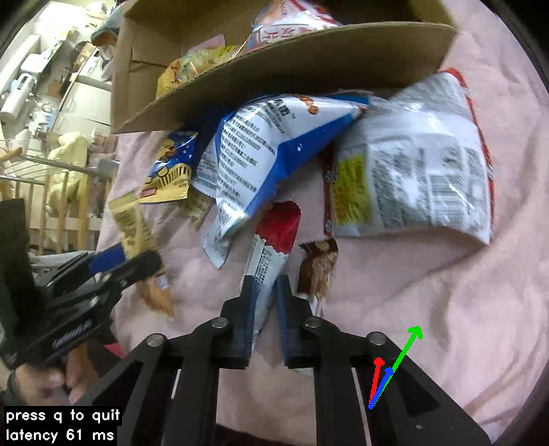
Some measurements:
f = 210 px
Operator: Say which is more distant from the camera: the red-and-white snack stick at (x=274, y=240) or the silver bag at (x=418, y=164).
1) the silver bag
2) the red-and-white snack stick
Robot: 2
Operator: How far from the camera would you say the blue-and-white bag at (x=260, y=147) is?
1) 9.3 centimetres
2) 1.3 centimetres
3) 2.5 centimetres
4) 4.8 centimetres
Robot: 1
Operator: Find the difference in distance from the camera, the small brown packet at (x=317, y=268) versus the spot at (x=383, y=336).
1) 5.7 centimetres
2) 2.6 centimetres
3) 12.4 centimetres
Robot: 1
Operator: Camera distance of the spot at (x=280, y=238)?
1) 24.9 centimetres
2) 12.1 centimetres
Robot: 2
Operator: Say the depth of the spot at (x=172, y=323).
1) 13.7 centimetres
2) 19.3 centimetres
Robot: 2
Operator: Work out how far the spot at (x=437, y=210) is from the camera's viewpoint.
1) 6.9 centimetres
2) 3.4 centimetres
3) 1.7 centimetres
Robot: 1
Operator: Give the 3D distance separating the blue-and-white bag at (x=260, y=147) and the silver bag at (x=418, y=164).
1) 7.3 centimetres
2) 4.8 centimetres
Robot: 1
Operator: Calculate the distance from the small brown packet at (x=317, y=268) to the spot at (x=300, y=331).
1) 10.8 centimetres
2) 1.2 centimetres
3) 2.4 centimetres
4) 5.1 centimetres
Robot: 4
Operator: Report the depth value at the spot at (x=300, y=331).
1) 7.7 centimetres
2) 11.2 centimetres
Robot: 1
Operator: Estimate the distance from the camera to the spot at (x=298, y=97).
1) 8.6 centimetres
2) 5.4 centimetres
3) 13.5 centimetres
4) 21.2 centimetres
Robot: 1
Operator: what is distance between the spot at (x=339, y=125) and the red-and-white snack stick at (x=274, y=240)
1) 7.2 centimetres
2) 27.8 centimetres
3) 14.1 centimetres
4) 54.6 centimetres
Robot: 1
